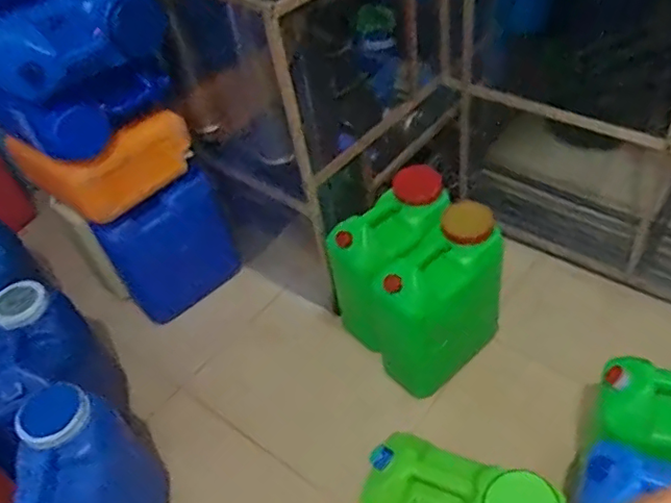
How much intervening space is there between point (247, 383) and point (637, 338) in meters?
1.11

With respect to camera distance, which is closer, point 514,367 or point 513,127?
point 514,367

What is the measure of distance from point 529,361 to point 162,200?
3.391 ft

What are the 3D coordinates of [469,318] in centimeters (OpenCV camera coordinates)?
(32.5, 16.2, 142.9)

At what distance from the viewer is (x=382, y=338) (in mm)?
1504

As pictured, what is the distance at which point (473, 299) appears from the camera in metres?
1.41

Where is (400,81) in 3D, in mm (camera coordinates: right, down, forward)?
(189, -491, 1714)

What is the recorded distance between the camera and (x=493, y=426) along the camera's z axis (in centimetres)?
147.0

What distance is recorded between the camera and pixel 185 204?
5.402ft

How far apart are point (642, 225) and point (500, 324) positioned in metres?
0.46

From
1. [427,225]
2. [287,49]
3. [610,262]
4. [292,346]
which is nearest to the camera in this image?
[287,49]

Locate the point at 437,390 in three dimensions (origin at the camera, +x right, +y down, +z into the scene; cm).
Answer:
(26.0, 35.4, 151.1)

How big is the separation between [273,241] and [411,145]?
534 millimetres

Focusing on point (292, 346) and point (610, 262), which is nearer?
point (610, 262)

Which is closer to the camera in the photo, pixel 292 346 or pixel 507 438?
pixel 507 438

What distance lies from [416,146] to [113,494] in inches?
43.13

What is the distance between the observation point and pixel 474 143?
5.976 feet

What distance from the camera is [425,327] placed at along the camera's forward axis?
1.34 metres

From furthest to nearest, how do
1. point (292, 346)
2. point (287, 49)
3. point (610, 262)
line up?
point (292, 346), point (610, 262), point (287, 49)

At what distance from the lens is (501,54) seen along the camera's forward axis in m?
1.75

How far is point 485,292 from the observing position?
56.29 inches

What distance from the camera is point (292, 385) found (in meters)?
1.82

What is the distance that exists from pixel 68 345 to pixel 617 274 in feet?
4.65
